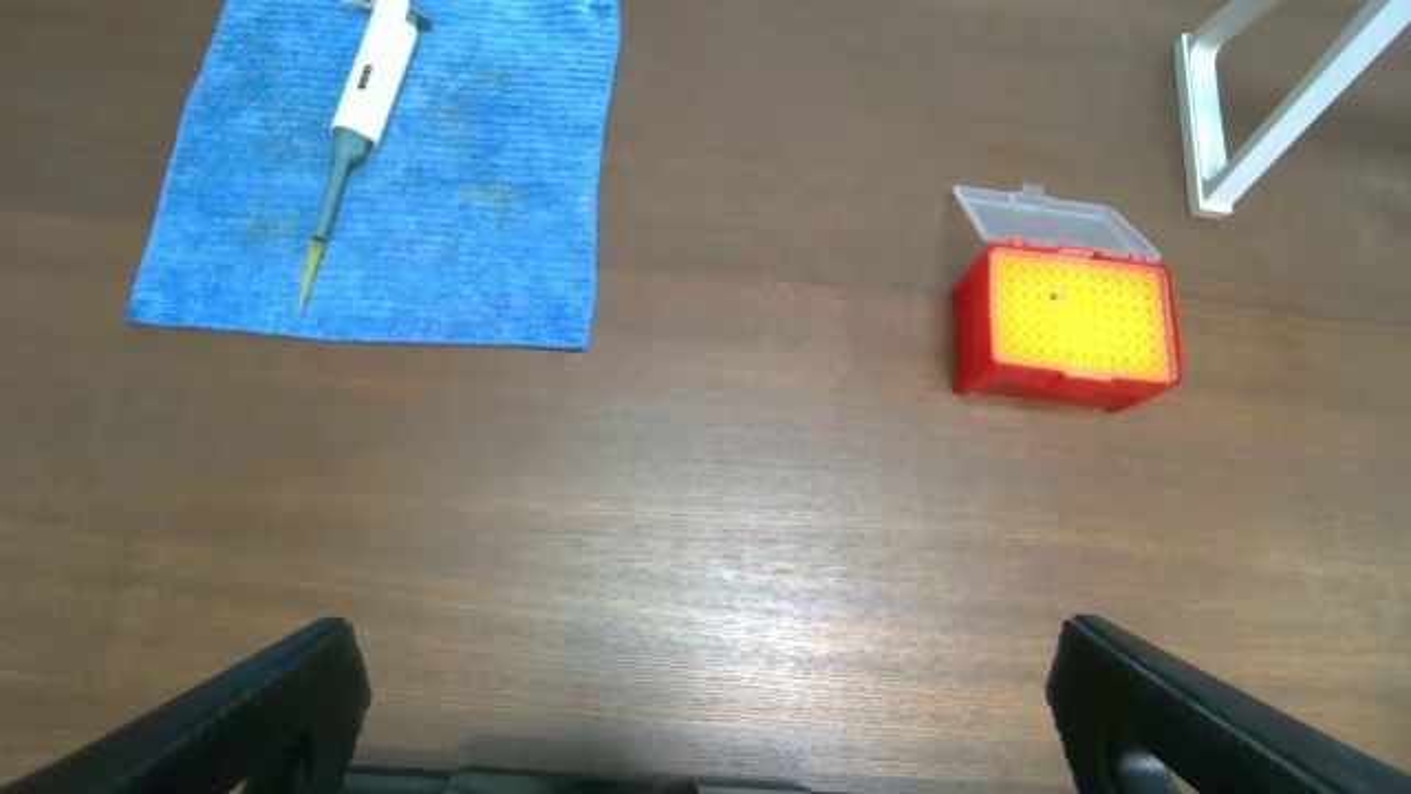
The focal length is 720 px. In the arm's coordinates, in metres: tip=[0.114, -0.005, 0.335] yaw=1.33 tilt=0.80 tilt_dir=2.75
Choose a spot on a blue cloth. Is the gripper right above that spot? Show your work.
Blue cloth: pixel (464, 241)
Where the gripper would land: (635, 644)
Gap right in the picture ≈ -0.132 m
Gap up in the picture ≈ 0.257 m
Picture right, in the arm's axes = (cos(yaw), sin(yaw)) = (cos(1.33), sin(1.33)) = (0.238, 0.971)
Picture up, in the arm's axes = (-sin(yaw), cos(yaw)) = (-0.971, 0.238)
Move = gap right · picture right + gap up · picture up = -0.132 · (0.238, 0.971) + 0.257 · (-0.971, 0.238) = (-0.281, -0.067) m
New position = tip + move = (0.114, -0.005) + (-0.281, -0.067) = (-0.167, -0.072) m
Distance to move = √((-0.281)² + (-0.067)²) = 0.289 m
Lined up (within 0.02 m)? 0.289 ≥ 0.02, so no
